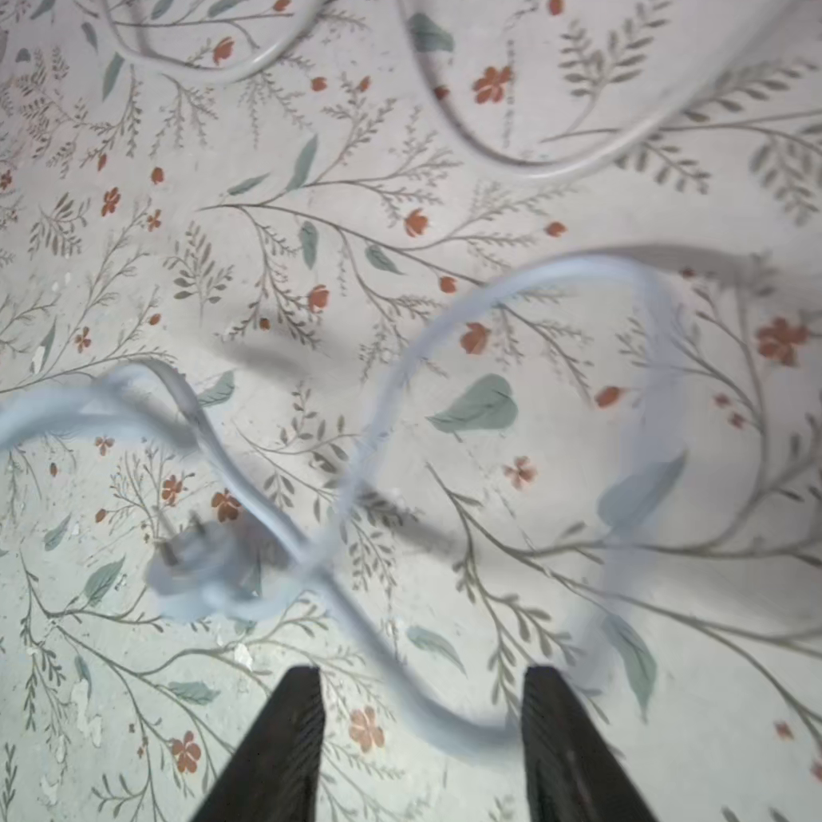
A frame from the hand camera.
(1) State whether the plug located at (201, 569) appears left or right of the gripper.
Solution: left
(2) How far ahead, along the approach direction, is the plug located at (201, 569) from the gripper fingers? [inches]
Solution: about 4.1 inches
